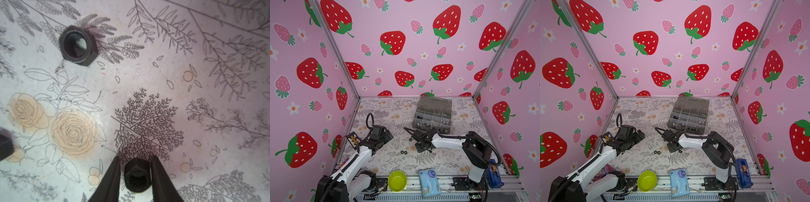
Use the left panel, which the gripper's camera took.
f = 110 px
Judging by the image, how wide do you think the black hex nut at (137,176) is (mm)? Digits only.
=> 20
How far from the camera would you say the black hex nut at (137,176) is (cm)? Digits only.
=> 9.2
